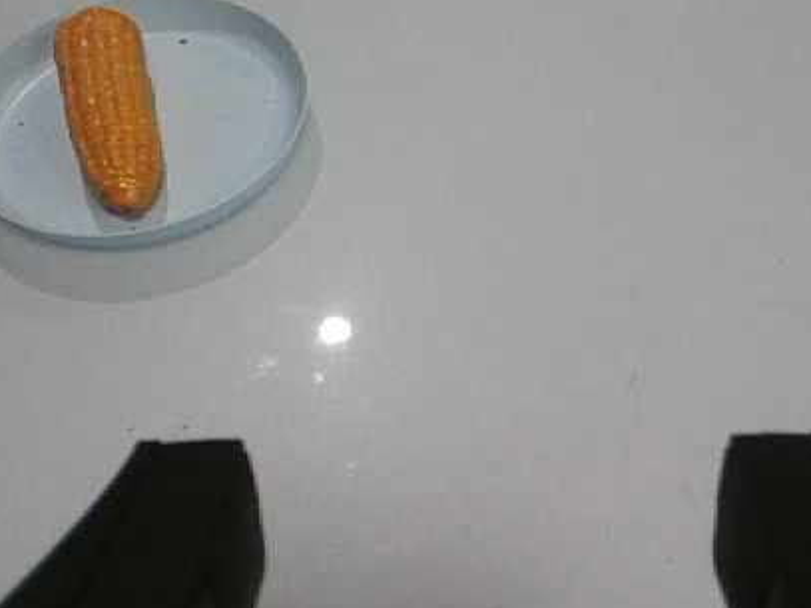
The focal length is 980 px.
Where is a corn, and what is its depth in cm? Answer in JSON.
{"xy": [104, 80], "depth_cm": 50.2}
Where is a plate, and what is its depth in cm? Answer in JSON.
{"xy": [228, 78], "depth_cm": 56.2}
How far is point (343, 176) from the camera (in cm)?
51.8
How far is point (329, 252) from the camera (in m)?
0.488
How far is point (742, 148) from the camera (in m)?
0.528
